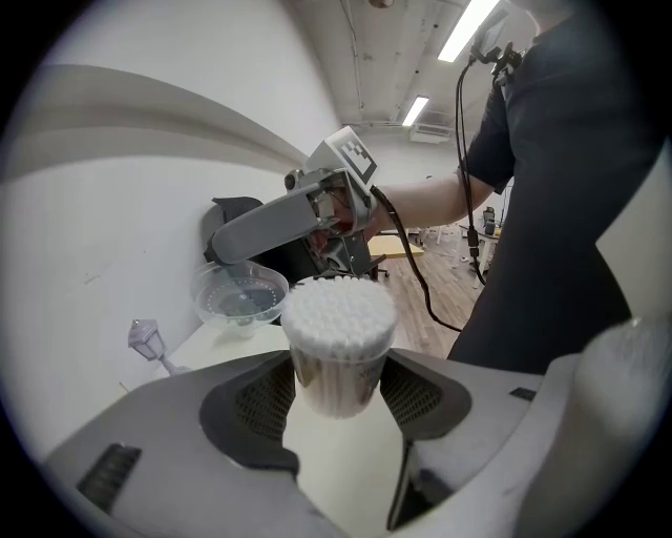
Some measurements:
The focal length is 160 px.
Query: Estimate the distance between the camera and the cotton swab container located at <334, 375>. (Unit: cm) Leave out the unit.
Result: 6.1
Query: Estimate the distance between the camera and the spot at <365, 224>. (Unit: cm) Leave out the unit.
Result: 15.3
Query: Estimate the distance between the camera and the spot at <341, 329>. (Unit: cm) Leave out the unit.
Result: 6.1
